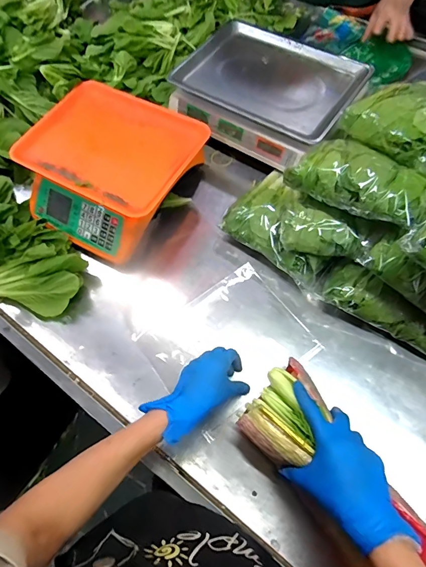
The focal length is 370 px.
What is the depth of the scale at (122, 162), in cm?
69.7
